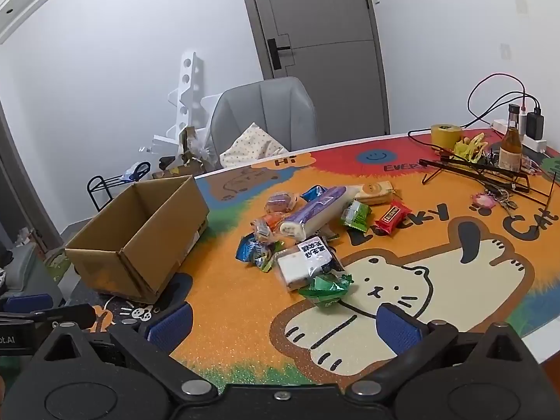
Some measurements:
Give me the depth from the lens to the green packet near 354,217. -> 41.2 centimetres
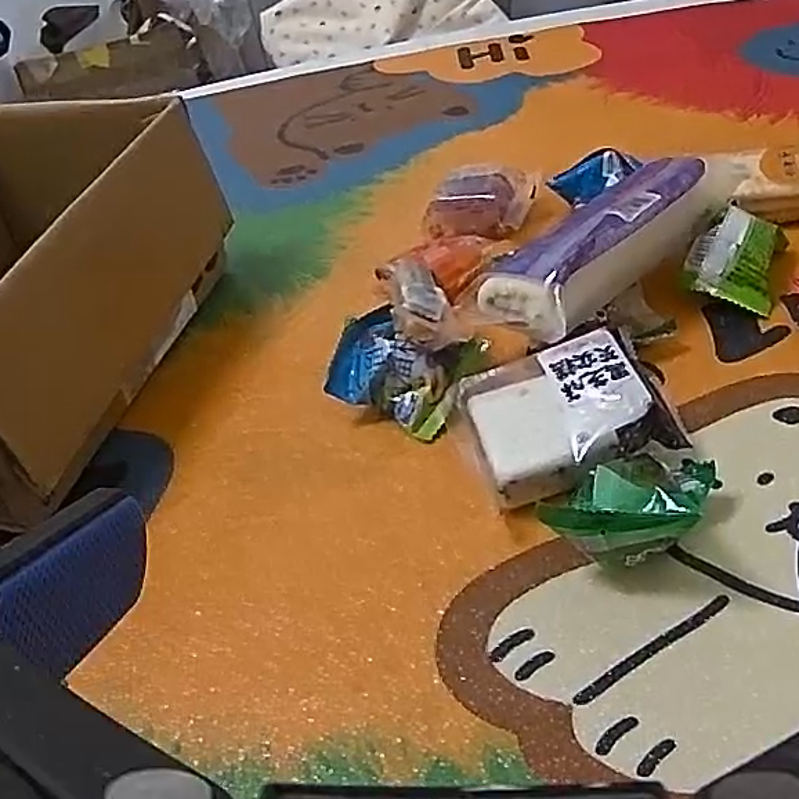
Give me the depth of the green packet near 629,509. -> 31.0 centimetres
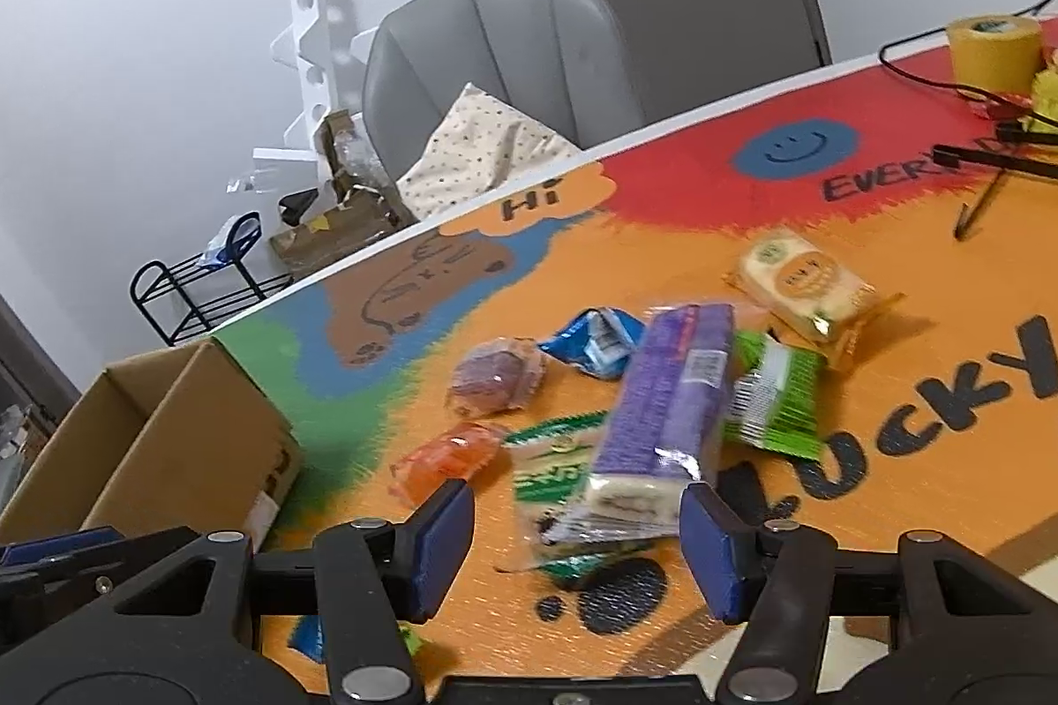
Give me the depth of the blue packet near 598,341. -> 32.3 centimetres
